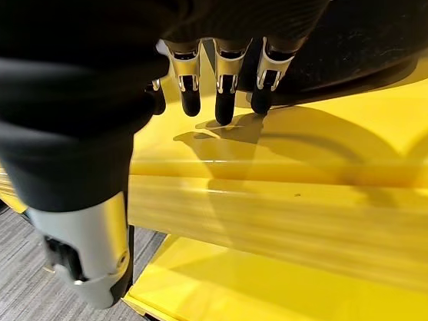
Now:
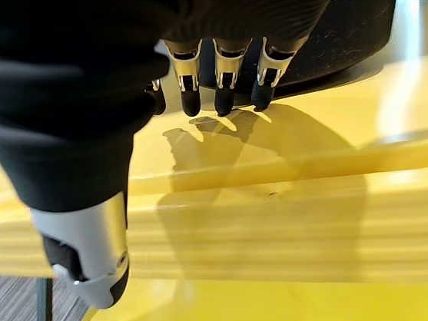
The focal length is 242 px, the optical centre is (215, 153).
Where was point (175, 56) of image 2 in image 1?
on the gripper
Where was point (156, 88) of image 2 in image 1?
on the gripper
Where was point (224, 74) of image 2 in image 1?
on the gripper
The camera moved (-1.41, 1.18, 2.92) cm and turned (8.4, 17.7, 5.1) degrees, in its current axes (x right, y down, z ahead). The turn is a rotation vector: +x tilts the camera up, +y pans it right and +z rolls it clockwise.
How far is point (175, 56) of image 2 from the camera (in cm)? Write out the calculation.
Match in image 1: it moves with the camera, so can't triangulate
Depth ~ 12.2 cm
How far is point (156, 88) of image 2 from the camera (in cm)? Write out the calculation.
Match in image 1: it moves with the camera, so can't triangulate
Depth ~ 16.8 cm
